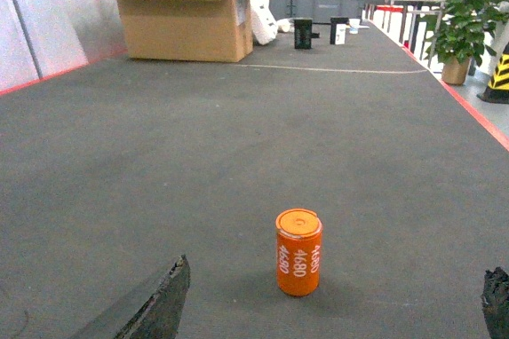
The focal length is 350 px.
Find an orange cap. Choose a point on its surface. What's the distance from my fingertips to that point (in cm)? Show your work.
Where the fingertips would meet: at (320, 264), depth ≈ 10.1 cm
Orange cap: at (299, 251), depth ≈ 33.5 cm
Ahead = object depth - fingertip depth = 33.5 - 10.1 = 23.4 cm
Right of the fingertips ≈ 0.1 cm
Down from the fingertips ≈ 4.1 cm
Distance = sqrt(ahead^2 + right^2 + down^2) = sqrt(23.4^2 + 0.1^2 + 4.1^2) = 23.8 cm
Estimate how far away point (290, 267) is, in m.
0.347
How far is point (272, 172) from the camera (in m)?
0.608
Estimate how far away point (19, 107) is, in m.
0.897
